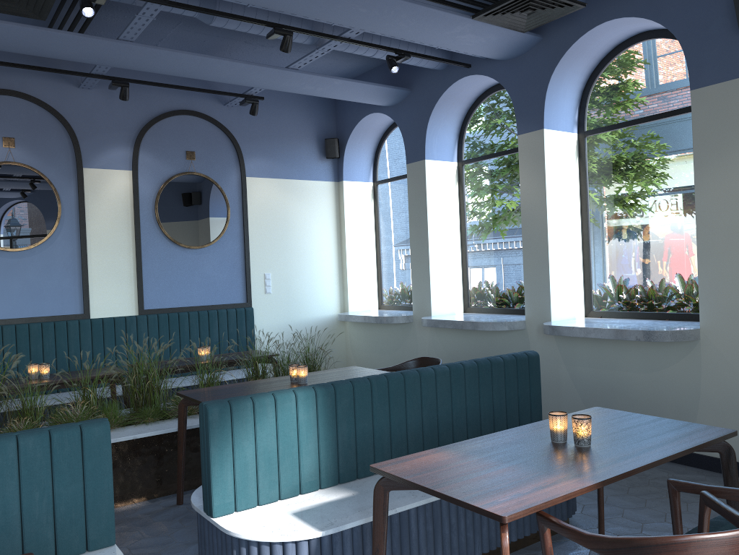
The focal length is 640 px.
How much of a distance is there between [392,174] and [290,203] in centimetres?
135

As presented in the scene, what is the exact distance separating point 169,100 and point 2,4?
8.63 feet

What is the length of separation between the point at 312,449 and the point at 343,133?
570 cm

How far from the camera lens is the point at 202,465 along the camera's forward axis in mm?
2868

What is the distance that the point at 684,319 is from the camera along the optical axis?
511 centimetres

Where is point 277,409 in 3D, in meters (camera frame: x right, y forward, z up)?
(-0.43, 2.98, -0.61)

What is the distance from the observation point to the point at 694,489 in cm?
222

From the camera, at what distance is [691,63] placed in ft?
14.8

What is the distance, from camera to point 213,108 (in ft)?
24.0

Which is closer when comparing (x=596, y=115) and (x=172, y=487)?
(x=172, y=487)

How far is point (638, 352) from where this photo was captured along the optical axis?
4.93 meters

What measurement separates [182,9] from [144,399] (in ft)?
9.81

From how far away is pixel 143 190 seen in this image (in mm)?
6840

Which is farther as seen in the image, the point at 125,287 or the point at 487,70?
the point at 125,287

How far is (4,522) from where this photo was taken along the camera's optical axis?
2.33 m

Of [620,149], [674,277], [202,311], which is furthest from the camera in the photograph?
[202,311]

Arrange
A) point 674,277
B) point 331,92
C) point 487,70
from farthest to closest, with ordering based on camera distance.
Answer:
point 331,92 → point 487,70 → point 674,277

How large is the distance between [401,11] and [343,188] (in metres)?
3.60

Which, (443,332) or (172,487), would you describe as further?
(443,332)

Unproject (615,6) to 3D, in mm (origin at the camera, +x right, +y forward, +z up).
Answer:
(1913, 4967, 2103)

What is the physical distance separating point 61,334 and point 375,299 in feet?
12.5

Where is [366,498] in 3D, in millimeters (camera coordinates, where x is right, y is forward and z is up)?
(-12, 2973, -1024)

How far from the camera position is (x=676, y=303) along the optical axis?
17.0 feet
